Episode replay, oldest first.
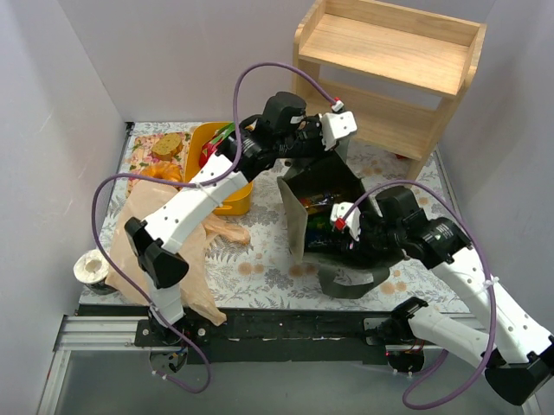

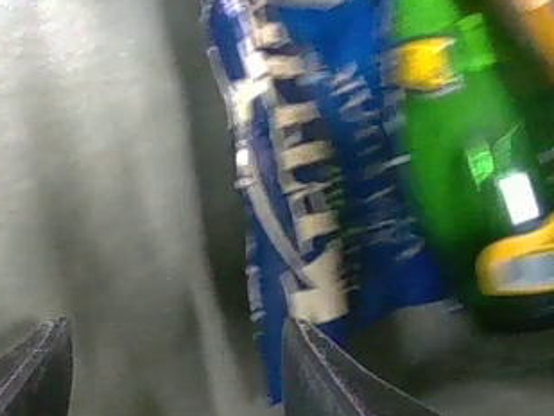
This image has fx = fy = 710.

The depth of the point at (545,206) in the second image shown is 185 millimeters.
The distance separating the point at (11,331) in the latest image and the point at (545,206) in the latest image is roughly 133 millimeters.
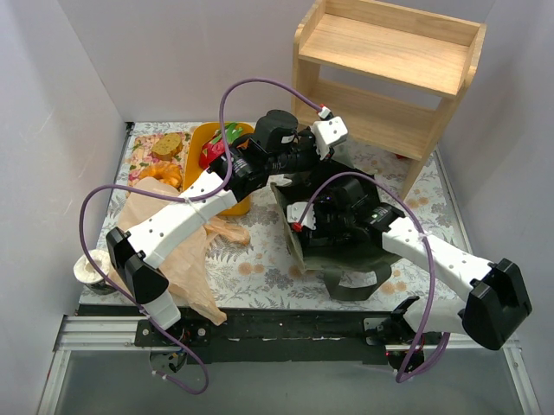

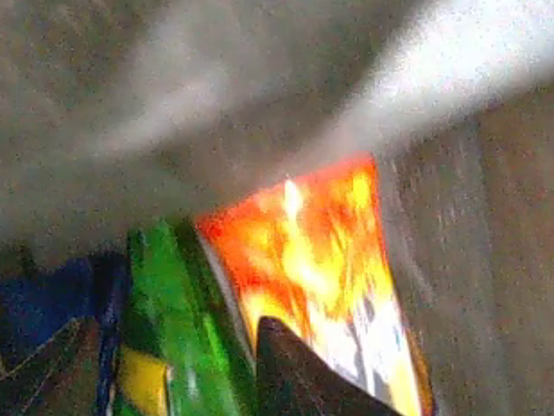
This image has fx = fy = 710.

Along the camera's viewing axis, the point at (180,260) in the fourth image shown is 236 millimeters out.
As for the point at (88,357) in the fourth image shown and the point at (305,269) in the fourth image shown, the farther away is the point at (305,269) in the fourth image shown.
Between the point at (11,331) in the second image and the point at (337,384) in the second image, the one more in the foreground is the point at (337,384) in the second image.
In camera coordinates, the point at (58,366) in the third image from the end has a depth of 125 millimeters.
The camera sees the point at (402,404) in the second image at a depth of 98 millimeters.
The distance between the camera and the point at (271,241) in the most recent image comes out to 221 millimeters.
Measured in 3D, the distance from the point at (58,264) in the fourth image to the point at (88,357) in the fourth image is 118 millimeters.
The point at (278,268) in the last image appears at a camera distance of 220 millimeters.
